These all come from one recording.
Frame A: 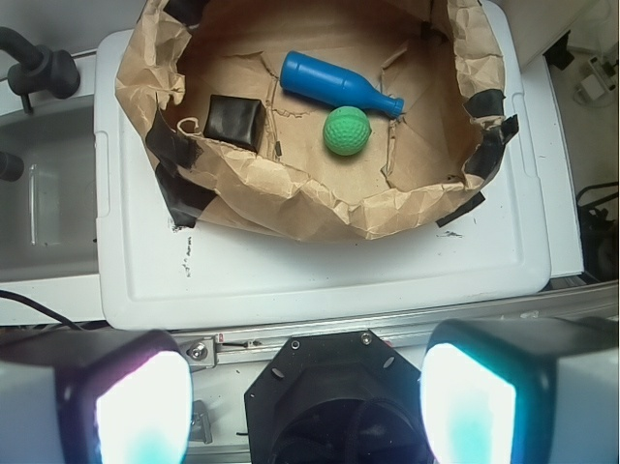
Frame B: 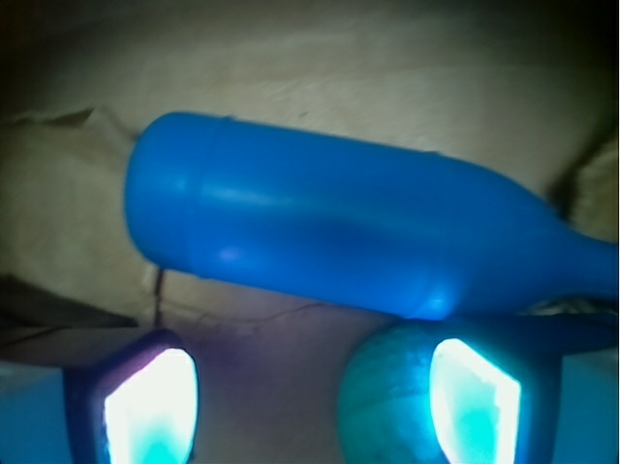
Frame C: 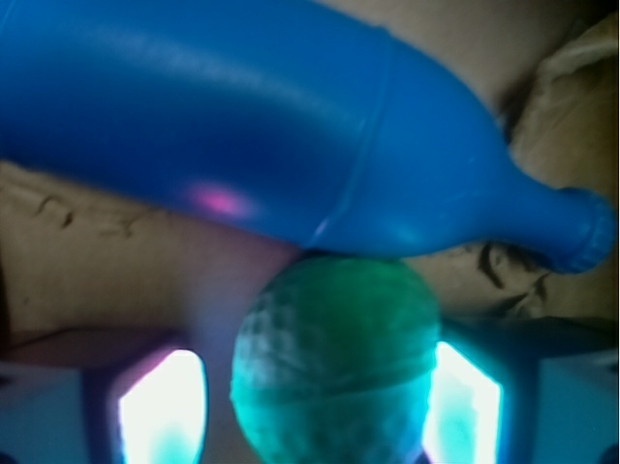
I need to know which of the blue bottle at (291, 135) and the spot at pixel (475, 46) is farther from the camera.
spot at pixel (475, 46)
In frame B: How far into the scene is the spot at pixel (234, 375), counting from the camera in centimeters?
8.7
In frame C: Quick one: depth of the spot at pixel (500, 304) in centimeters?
8.3
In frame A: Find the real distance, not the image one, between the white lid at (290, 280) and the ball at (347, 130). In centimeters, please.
13.7
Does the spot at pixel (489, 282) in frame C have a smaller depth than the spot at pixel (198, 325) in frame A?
yes
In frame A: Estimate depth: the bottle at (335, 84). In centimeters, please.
27.2
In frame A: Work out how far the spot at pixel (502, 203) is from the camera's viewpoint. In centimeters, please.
28.8
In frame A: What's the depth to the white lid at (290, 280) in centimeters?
28.6
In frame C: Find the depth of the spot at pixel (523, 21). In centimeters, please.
7.2
